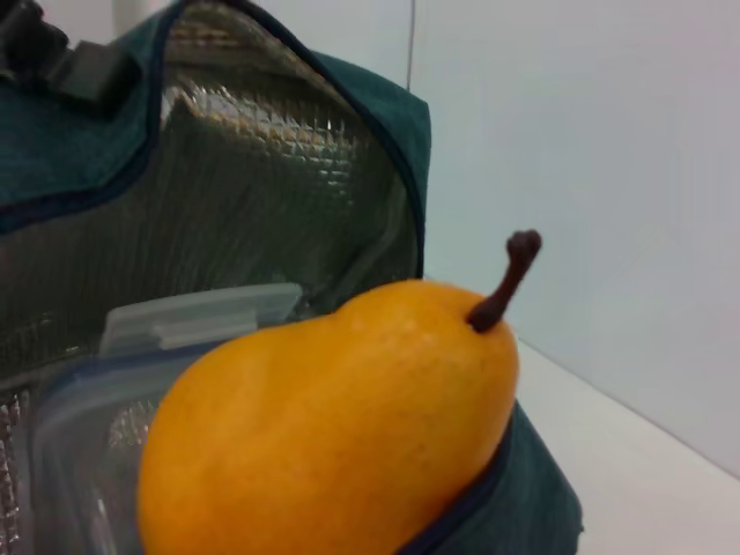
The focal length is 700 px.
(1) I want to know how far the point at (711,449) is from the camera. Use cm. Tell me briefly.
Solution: Somewhere near 41 cm.
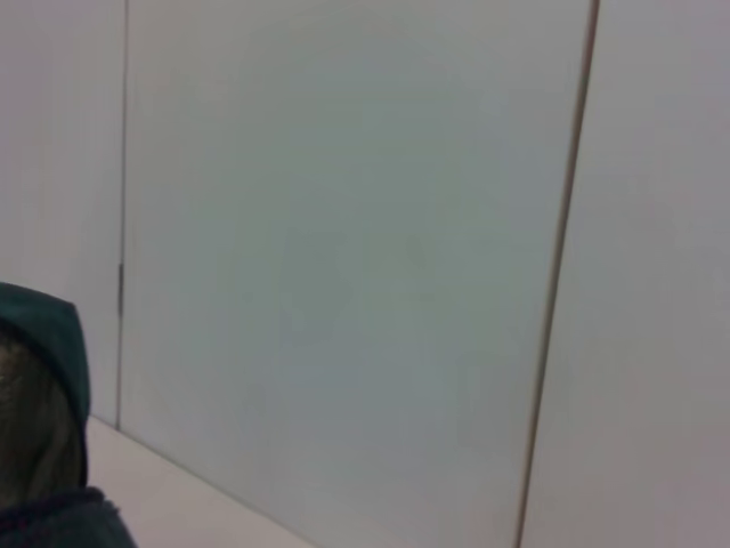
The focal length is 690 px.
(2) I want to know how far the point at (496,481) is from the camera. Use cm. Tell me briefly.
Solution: Somewhere near 38 cm.
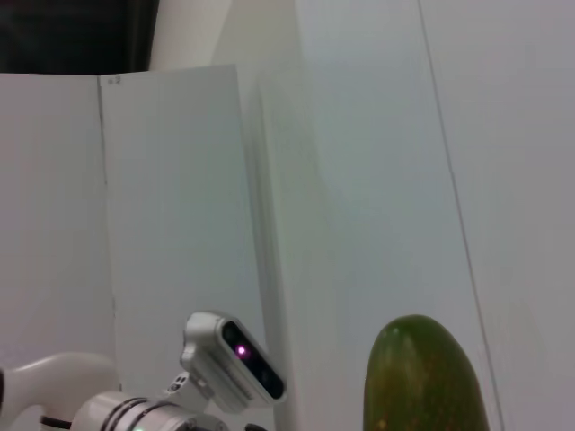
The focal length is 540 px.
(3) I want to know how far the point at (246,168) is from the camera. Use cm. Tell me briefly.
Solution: Somewhere near 139 cm.
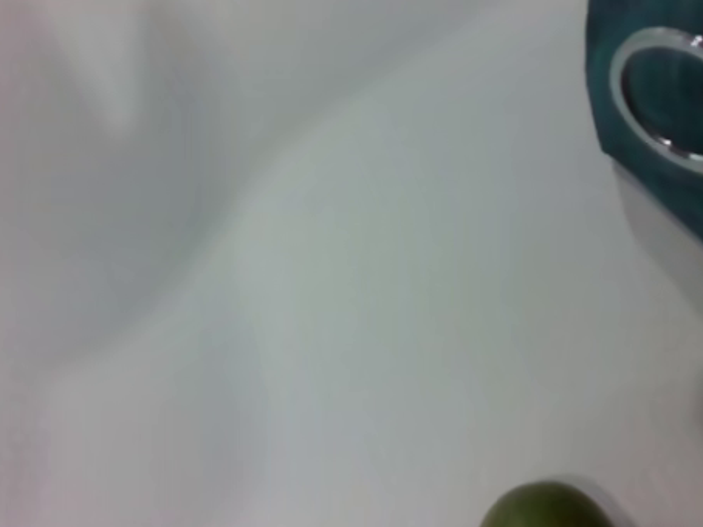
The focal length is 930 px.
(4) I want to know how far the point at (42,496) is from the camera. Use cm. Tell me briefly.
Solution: Somewhere near 23 cm.
